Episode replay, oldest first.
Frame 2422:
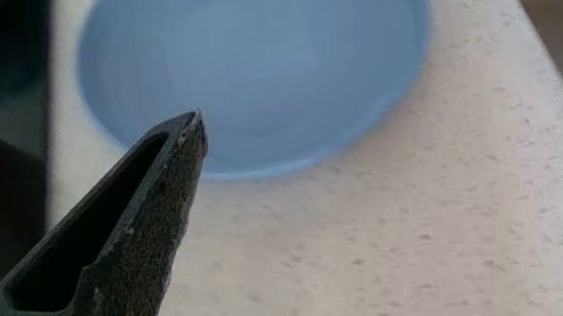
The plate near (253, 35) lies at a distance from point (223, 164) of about 10 centimeters.
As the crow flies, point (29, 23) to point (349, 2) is 20 centimeters.
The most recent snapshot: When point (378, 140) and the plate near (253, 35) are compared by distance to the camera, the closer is point (378, 140).
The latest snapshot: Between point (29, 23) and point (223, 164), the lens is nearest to point (223, 164).
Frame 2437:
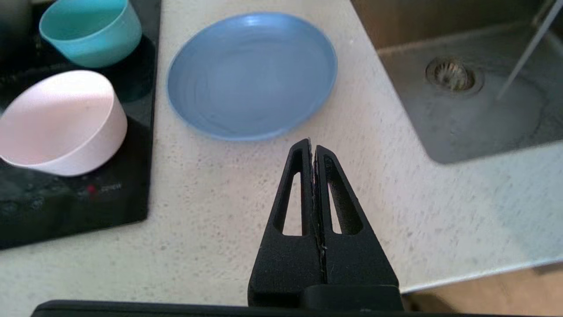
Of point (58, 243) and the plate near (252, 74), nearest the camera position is point (58, 243).
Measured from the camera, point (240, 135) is 30 centimeters away.
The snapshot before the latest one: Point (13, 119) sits 37 centimeters from the camera.
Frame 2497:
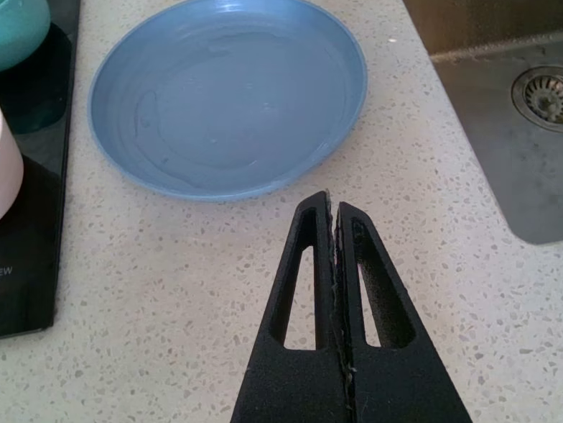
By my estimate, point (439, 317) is 26 centimeters from the camera.
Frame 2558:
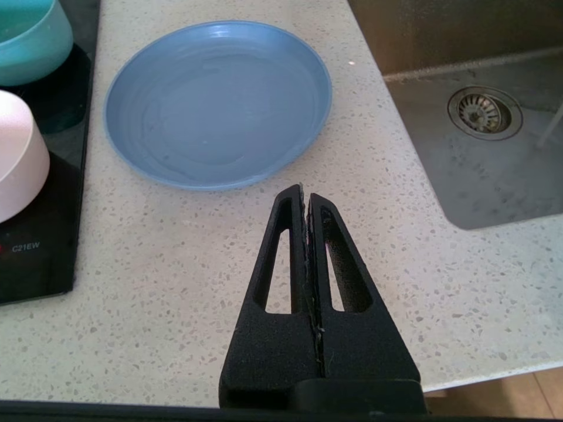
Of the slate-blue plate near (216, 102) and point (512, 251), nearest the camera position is point (512, 251).
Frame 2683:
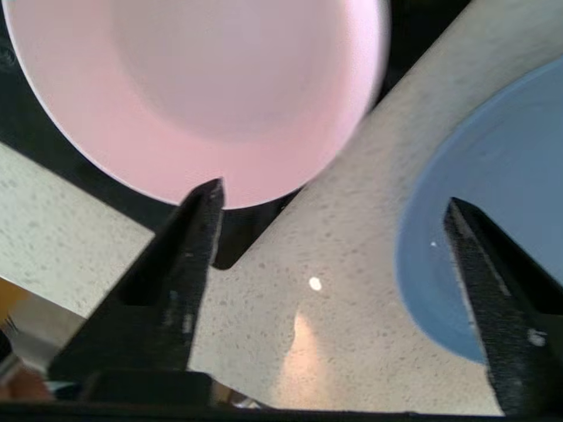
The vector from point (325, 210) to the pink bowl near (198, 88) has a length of 9 centimeters.
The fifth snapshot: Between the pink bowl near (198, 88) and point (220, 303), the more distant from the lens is point (220, 303).
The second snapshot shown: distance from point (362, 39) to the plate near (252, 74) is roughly 16 centimeters
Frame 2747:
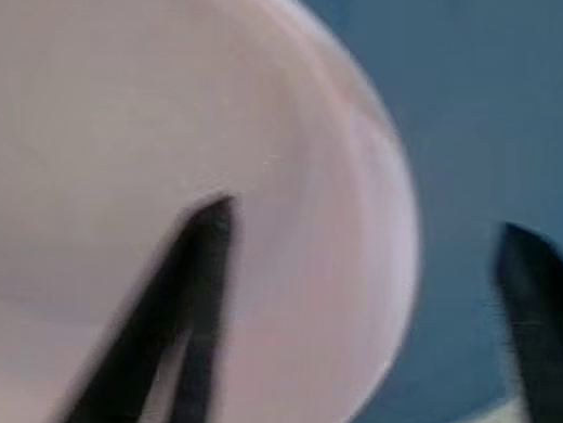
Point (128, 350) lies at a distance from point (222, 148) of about 7 centimeters.
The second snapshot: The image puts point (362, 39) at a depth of 38 centimeters.
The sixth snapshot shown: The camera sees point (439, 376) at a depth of 18 centimeters.
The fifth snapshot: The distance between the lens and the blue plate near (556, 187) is 20 centimeters.
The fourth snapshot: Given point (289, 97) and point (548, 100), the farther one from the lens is point (548, 100).
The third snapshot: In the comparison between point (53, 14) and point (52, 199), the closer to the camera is point (52, 199).
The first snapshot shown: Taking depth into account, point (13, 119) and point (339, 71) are 19 centimeters apart.
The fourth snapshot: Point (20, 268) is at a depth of 27 centimeters.
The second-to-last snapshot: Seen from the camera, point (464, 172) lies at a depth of 19 centimeters.
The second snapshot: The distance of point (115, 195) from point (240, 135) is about 14 centimeters.
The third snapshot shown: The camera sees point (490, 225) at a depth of 29 centimeters.
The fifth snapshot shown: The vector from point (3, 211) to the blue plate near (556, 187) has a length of 31 centimeters.
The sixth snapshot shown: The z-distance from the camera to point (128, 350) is 10 centimeters.
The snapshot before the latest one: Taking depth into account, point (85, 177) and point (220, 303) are 11 centimeters apart.
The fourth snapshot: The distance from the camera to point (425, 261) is 28 centimeters.
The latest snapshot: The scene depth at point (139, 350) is 10 centimeters.
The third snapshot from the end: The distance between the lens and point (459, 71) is 69 centimeters.
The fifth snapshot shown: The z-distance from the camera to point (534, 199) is 21 centimeters.
